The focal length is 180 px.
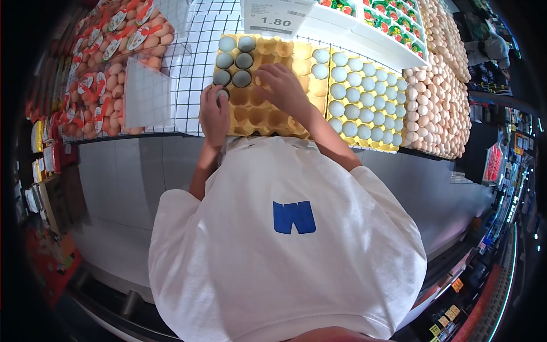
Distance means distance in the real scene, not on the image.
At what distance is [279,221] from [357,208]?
10.9 cm

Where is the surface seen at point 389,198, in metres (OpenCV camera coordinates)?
(0.192, 0.043, 0.267)

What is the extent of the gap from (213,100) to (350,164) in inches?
12.98

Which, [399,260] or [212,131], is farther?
[212,131]

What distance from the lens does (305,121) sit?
332 mm

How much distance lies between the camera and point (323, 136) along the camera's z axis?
0.346 m

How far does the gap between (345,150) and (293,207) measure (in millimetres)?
204

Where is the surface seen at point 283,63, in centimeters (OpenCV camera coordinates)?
(0.4, -29.0, 38.7)

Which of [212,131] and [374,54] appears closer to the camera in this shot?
[212,131]

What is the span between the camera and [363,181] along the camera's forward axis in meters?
0.322

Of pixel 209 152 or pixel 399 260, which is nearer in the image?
pixel 399 260

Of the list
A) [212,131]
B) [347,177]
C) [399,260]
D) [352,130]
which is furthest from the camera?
[352,130]

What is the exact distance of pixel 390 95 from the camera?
1.409 ft

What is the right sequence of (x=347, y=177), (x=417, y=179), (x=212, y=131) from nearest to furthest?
(x=347, y=177) → (x=212, y=131) → (x=417, y=179)

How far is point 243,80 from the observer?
363 millimetres

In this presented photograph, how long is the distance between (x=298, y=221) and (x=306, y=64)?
398mm

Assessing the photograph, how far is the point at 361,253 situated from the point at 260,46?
49.6cm

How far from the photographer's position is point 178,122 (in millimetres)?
426

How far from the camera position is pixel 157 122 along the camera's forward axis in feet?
1.331

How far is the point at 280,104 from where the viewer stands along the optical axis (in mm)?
317

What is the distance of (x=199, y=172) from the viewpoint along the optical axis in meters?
0.369

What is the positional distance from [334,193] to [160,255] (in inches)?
10.32

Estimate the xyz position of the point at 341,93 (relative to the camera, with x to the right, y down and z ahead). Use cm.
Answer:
(15.6, -21.4, 40.5)
